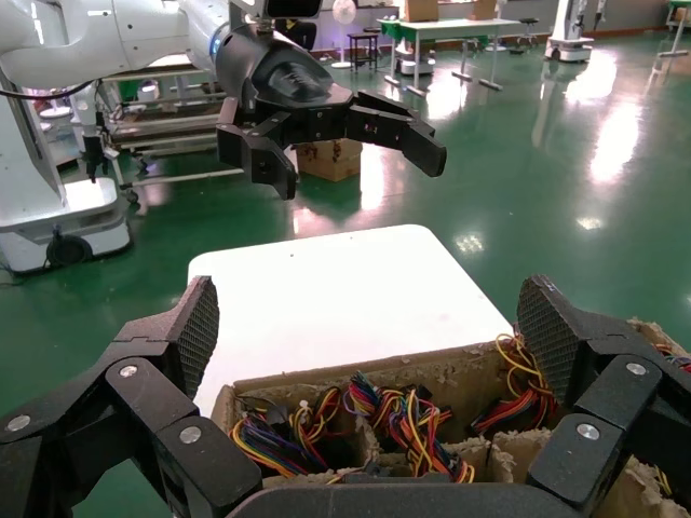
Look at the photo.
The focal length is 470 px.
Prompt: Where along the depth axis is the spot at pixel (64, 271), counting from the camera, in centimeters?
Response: 225.3 cm from the camera.

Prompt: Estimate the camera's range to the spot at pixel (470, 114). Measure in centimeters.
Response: 412.1 cm or so.

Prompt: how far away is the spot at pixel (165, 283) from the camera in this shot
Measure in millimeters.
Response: I'd say 2155 mm.

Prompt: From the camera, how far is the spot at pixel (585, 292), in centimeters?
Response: The spot at pixel (585, 292) sits about 201.7 cm away.

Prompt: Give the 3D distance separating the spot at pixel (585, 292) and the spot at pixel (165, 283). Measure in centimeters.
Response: Close to 186.0 cm.

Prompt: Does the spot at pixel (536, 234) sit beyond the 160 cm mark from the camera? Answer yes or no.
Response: yes

